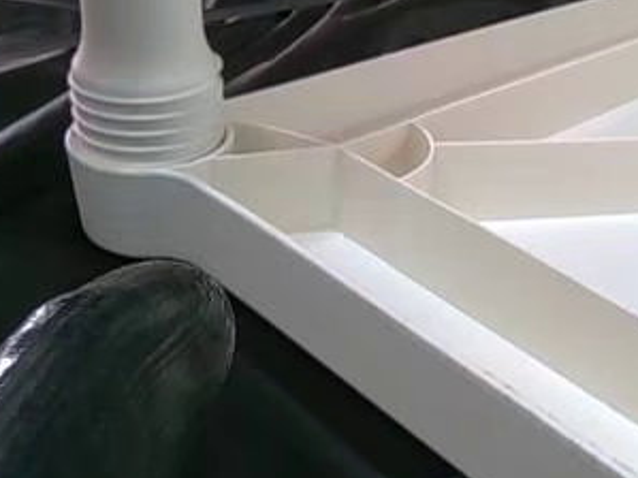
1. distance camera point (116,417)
7.4 cm
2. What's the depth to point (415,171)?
27.1 cm
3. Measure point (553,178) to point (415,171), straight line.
4.5 cm
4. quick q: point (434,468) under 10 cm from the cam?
no
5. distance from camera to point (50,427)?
6.8 cm
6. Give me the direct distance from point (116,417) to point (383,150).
21.3 cm
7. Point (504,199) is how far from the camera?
27.5 cm
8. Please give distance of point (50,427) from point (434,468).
13.2 cm
